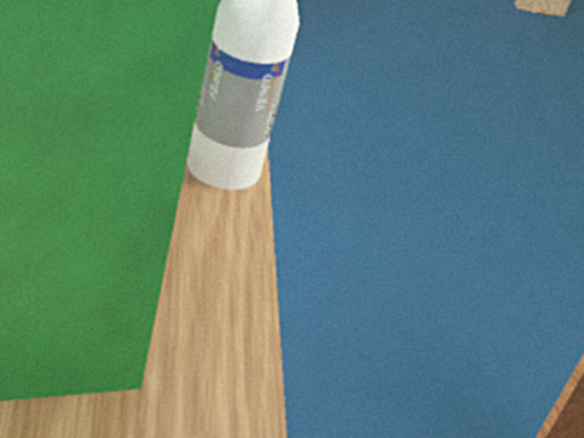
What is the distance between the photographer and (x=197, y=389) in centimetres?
62.1

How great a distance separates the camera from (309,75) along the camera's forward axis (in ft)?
9.176

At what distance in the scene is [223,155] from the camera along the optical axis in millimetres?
774

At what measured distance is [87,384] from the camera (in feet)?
1.940

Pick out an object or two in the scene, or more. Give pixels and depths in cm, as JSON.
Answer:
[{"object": "bottle", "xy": [250, 50], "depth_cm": 71.9}]

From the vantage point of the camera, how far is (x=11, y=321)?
53.8 centimetres

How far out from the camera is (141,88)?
18.55 inches

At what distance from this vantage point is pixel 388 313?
207.6 centimetres

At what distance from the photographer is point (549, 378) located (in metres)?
2.035
